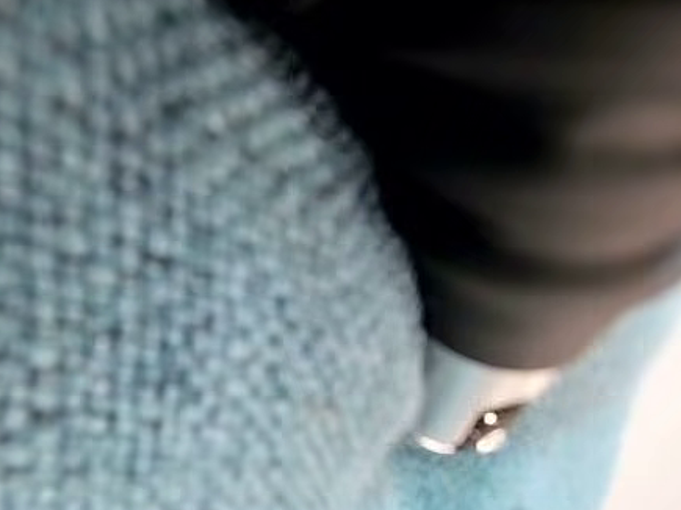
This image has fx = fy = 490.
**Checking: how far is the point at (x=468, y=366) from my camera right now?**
around 7.9 cm

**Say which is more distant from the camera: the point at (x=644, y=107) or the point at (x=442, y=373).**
the point at (x=442, y=373)

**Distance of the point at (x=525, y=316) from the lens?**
around 6.7 cm

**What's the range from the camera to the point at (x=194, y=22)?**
around 4.9 cm

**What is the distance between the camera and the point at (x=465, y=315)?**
around 7.1 cm

